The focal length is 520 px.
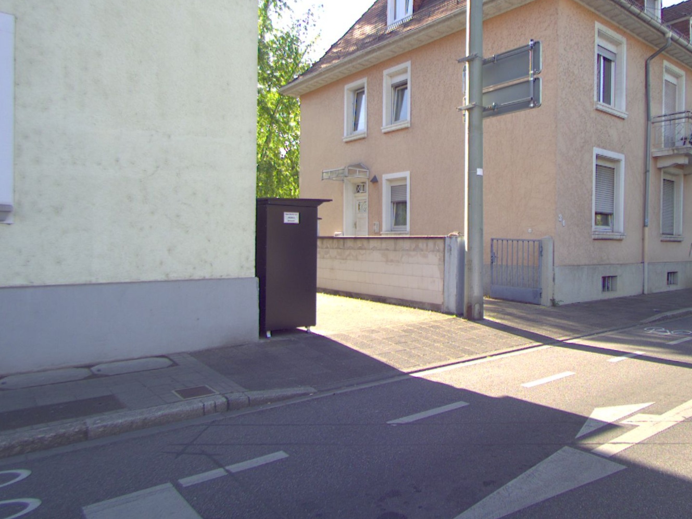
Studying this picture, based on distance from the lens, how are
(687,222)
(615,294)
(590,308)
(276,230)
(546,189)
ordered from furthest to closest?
1. (687,222)
2. (615,294)
3. (546,189)
4. (590,308)
5. (276,230)

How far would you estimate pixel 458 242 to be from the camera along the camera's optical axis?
9736 millimetres

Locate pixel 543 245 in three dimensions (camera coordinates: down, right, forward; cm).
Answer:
(-32, 461, 1173)

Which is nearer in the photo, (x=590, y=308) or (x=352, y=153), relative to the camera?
(x=590, y=308)

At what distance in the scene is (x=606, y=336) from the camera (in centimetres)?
845

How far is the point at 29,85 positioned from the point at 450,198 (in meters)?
10.8

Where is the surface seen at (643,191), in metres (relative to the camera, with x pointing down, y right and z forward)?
(-1.89, 8.61, 14.30)

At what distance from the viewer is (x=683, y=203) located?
16.1m

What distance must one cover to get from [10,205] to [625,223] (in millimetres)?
13800

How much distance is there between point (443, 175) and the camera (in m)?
14.6

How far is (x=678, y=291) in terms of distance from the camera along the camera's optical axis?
1455 centimetres

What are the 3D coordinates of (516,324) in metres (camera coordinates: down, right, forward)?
(1.12, 3.08, 9.18)

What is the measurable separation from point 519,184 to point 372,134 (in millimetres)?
6237

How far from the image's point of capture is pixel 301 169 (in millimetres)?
21049

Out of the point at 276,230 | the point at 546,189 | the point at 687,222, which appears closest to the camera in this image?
the point at 276,230

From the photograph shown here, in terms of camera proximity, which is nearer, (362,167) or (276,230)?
(276,230)

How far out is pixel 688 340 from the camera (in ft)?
25.9

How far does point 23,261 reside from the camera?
5.79 meters

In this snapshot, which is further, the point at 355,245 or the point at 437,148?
the point at 437,148

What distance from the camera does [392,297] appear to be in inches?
446

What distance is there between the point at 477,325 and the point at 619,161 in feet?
26.6

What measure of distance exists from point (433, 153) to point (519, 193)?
3.25 metres

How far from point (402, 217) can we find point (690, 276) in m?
9.77
